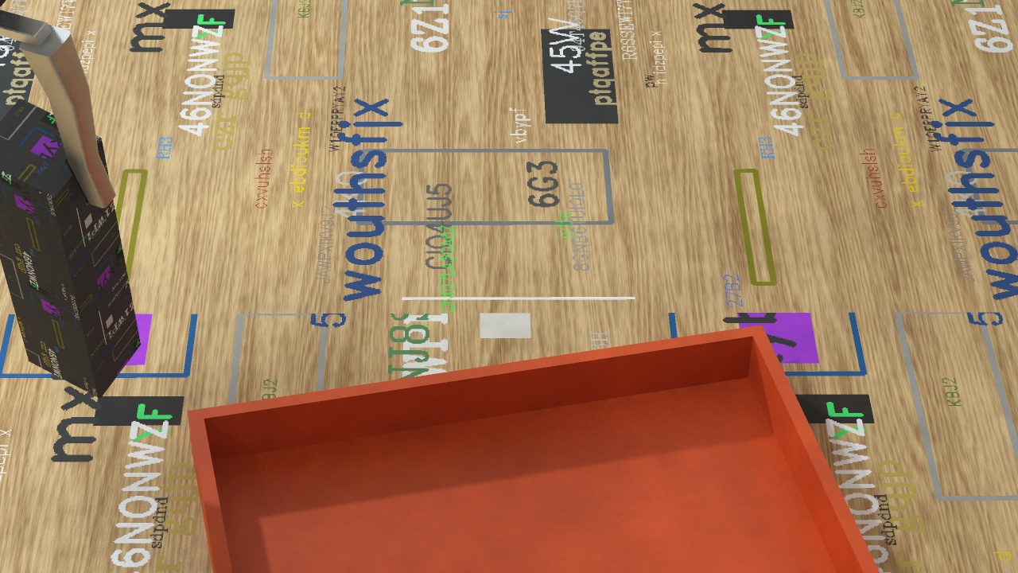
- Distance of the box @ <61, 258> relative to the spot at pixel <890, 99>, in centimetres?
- 62.9 cm.
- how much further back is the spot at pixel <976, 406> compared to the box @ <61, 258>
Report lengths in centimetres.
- 21.8 cm.
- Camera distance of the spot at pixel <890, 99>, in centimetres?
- 142.6 cm.
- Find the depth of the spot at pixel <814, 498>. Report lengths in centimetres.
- 113.7 cm.
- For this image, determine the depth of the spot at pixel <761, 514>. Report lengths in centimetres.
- 114.6 cm.
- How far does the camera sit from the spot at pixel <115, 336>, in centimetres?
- 108.4 cm.
